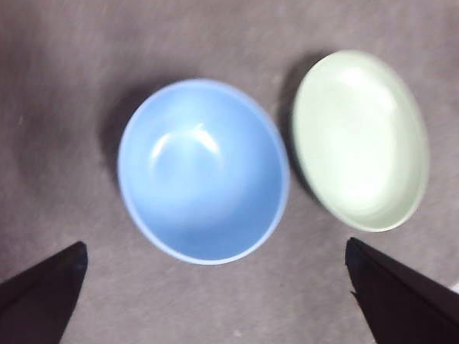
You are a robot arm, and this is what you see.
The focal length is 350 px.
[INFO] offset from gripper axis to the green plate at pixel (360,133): right 16.5 cm; down 3.8 cm
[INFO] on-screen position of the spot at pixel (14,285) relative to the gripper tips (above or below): below
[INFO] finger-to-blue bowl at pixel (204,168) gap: 19.0 cm
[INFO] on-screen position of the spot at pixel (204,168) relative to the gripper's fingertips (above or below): above
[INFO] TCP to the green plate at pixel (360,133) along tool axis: 29.2 cm
